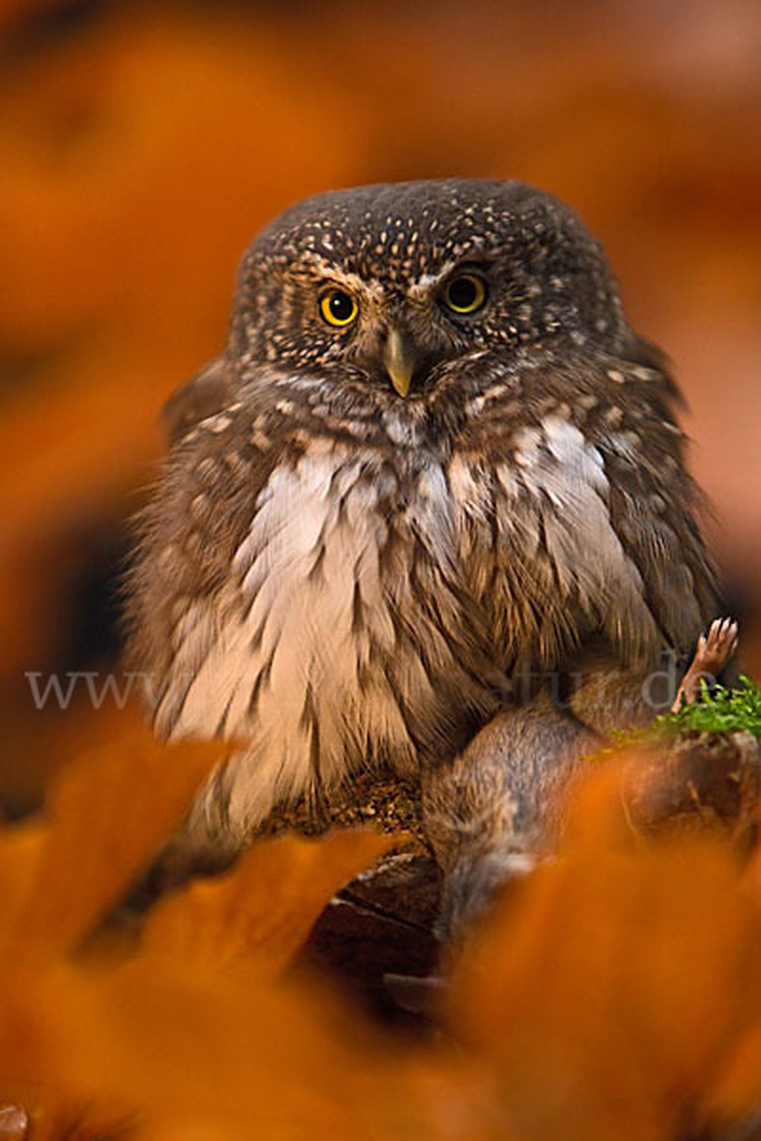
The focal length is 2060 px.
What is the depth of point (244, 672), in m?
0.350
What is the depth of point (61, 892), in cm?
22.3
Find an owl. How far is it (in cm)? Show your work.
Position in the image: (419, 516)
Endpoints: (453, 909), (482, 185)
Span in pixels = √((482 − 453)² + (909 − 185)²) = 725 px
Physical span ≈ 12.5 cm
Depth = focal length × physical span / span in pixels = 2060 × 12.5 / 725 = 35.5 cm
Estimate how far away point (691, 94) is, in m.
0.414
